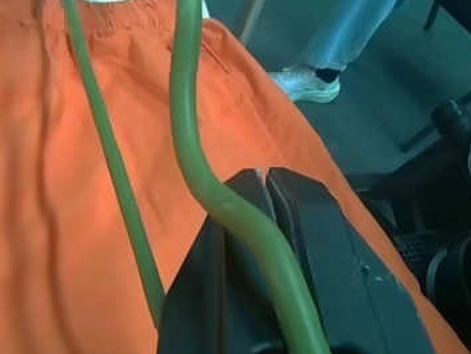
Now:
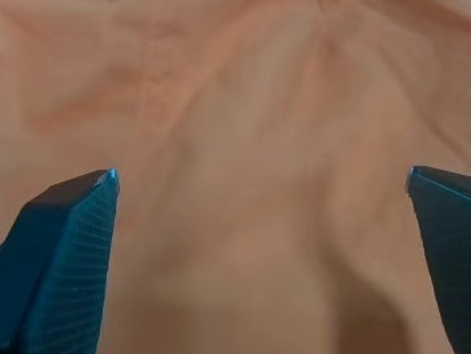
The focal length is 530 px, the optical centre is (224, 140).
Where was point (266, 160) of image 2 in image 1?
out of view
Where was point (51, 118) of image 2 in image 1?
out of view
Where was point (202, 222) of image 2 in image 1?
out of view
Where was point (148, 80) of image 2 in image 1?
out of view
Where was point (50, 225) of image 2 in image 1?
on the gripper
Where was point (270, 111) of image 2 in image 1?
out of view
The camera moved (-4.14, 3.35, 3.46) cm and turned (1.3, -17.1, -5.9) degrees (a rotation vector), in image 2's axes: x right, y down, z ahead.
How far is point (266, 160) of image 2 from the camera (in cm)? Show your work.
Same point in image 1: out of view, so can't triangulate
Estimated depth: about 13.6 cm
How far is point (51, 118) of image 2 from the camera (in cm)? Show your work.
Same point in image 1: out of view, so can't triangulate
Estimated depth: about 13.9 cm
